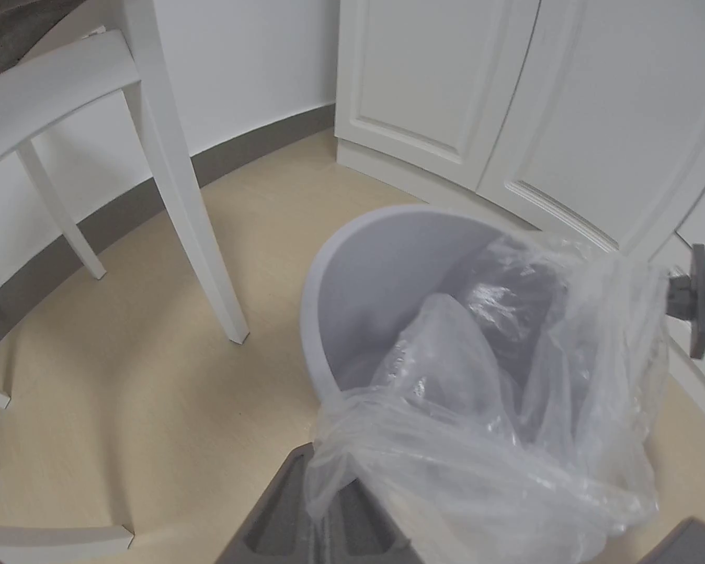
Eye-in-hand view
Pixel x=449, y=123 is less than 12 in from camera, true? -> No
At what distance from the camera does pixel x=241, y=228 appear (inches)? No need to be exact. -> 21 in
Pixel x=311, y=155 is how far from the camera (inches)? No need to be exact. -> 31 in
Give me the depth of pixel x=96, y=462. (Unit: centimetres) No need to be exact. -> 22 cm
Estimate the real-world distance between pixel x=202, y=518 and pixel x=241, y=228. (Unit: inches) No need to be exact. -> 20 in
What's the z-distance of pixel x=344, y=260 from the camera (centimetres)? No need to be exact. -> 20 cm
